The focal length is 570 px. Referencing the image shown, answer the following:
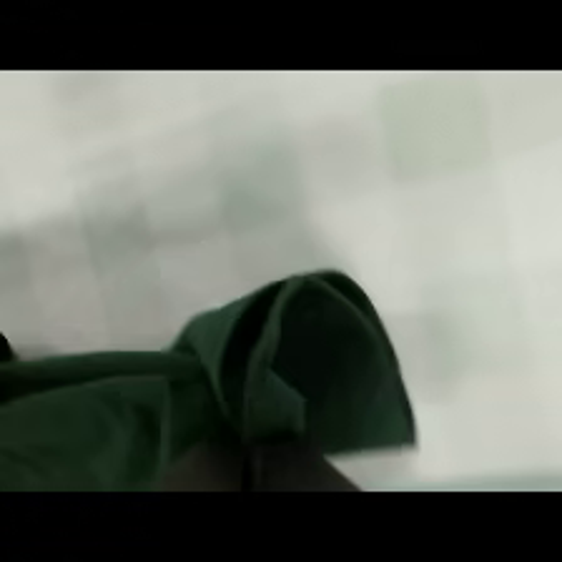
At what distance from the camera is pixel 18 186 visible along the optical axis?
0.314 m

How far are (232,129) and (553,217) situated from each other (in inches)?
5.56

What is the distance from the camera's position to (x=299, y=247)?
0.863ft

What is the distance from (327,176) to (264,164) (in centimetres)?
3.0

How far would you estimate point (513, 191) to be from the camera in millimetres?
230

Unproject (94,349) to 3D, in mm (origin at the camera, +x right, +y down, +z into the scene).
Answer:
(-81, 20, 312)

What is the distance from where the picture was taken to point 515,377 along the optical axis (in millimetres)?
235

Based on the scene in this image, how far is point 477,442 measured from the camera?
0.242 meters

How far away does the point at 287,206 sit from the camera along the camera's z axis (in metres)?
0.263

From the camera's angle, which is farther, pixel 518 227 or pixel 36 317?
pixel 36 317

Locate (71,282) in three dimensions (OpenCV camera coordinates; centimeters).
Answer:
(-9.3, -1.7, 31.2)

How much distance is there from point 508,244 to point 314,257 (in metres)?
0.080

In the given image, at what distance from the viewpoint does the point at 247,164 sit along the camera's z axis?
0.267m

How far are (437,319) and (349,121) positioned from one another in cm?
9.3

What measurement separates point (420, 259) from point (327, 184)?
5.2cm

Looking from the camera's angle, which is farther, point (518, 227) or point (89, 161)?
point (89, 161)

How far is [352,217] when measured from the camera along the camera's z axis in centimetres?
25.3

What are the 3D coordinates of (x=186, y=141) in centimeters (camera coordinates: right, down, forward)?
(-2.7, -8.2, 27.6)

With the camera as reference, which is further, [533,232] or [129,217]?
[129,217]

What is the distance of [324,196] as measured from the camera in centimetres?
25.6

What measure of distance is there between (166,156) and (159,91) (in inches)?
1.21
